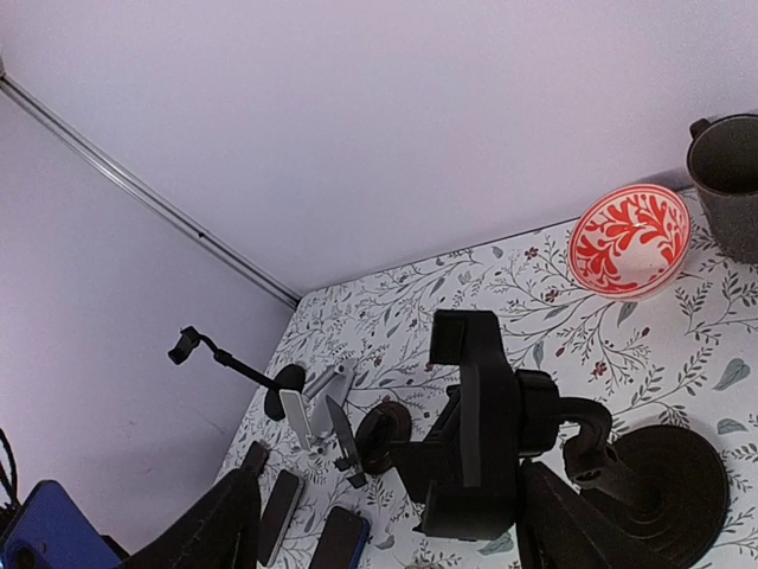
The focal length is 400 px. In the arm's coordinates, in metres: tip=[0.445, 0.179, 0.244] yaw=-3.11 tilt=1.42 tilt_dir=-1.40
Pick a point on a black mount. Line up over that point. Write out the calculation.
Black mount: pixel (651, 504)
Where the gripper would land: (629, 555)
Offset right in the image ≈ 0.031 m
Offset up in the image ≈ 0.022 m
Image right, in the arm's axes = (cos(yaw), sin(yaw)) = (cos(-3.11), sin(-3.11)) = (-1.000, -0.032)
Image up, in the arm's axes = (-sin(yaw), cos(yaw)) = (0.032, -1.000)
Move = offset right × image right + offset up × image up = 0.031 × (-1.000, -0.032) + 0.022 × (0.032, -1.000) = (-0.030, -0.023) m
New position = tip + move = (0.445, 0.179) + (-0.030, -0.023) = (0.415, 0.156) m
Length of the move = √((-0.030)² + (-0.023)²) = 0.038 m
Lined up already (within 0.02 m)? 0.038 ≥ 0.02, so no
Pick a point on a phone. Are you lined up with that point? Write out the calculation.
Phone: pixel (346, 532)
Where the gripper would land: (629, 555)
Offset right in the image ≈ -0.279 m
Offset up in the image ≈ 0.103 m
Image right, in the arm's axes = (cos(yaw), sin(yaw)) = (cos(-3.11), sin(-3.11)) = (-1.000, -0.032)
Image up, in the arm's axes = (-sin(yaw), cos(yaw)) = (0.032, -1.000)
Move = offset right × image right + offset up × image up = -0.279 × (-1.000, -0.032) + 0.103 × (0.032, -1.000) = (0.282, -0.094) m
New position = tip + move = (0.445, 0.179) + (0.282, -0.094) = (0.727, 0.085) m
Length of the move = √(0.282² + (-0.094)²) = 0.297 m
Lined up (within 0.02 m)? 0.297 ≥ 0.02, so no
